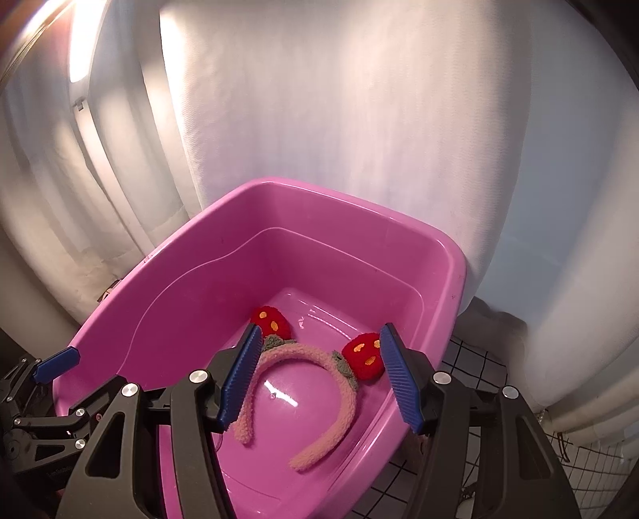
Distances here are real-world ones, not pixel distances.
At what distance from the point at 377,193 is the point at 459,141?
0.12m

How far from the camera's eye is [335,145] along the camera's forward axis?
0.24 meters

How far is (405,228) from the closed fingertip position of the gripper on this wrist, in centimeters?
12.3

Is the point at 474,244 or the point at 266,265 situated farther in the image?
the point at 266,265

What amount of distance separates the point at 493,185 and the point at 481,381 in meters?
0.28

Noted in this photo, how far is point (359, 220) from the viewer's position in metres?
0.23

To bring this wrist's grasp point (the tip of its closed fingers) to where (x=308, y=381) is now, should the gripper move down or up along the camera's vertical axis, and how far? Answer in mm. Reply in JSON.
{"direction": "down", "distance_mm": 101}

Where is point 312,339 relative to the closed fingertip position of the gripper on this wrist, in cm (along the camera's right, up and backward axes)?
(-1.1, -5.4, -19.8)

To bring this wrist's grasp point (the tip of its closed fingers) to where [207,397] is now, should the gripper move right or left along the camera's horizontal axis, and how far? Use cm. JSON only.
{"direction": "left", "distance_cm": 3.9}

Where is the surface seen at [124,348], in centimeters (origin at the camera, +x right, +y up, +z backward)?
(-20.7, -8.0, -18.9)

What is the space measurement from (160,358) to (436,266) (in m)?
0.31

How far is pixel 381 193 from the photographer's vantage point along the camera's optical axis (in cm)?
23.1

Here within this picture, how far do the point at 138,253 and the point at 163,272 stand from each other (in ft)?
1.02

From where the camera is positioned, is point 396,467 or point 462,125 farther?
point 396,467

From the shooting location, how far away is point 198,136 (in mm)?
206

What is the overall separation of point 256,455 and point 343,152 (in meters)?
0.37

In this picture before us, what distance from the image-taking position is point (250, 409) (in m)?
0.26

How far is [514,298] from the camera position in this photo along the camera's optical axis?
22.0 cm

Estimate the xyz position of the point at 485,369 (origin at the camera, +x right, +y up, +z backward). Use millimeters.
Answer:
(237, -139, -275)

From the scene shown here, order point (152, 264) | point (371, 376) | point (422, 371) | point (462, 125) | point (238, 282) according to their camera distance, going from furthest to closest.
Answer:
1. point (238, 282)
2. point (371, 376)
3. point (152, 264)
4. point (462, 125)
5. point (422, 371)

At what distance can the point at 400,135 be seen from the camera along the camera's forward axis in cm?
16.6

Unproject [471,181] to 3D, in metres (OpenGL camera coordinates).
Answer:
(0.097, 0.058, -0.129)

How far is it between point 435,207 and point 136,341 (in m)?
0.32

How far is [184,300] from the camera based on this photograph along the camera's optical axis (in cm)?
24.4

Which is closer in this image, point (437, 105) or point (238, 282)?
point (437, 105)

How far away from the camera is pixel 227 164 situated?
24.5 centimetres

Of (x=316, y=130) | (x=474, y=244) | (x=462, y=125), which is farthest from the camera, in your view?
(x=316, y=130)
